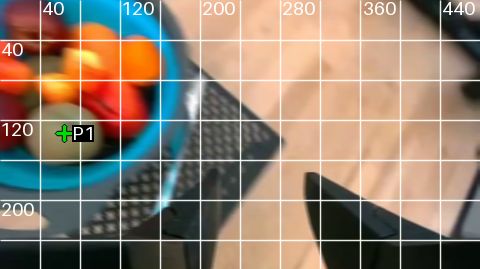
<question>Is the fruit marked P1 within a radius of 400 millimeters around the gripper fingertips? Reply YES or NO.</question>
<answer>YES.</answer>
